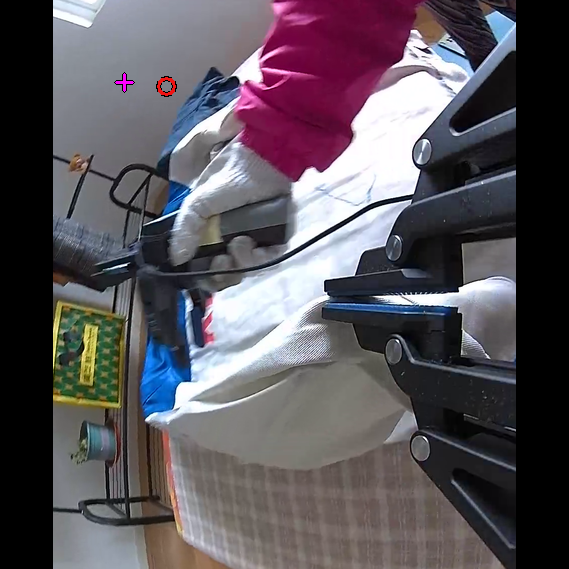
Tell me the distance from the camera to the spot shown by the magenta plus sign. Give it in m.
1.187 m
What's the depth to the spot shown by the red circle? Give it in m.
1.267 m
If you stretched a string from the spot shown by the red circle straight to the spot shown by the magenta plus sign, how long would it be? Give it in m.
0.223 m
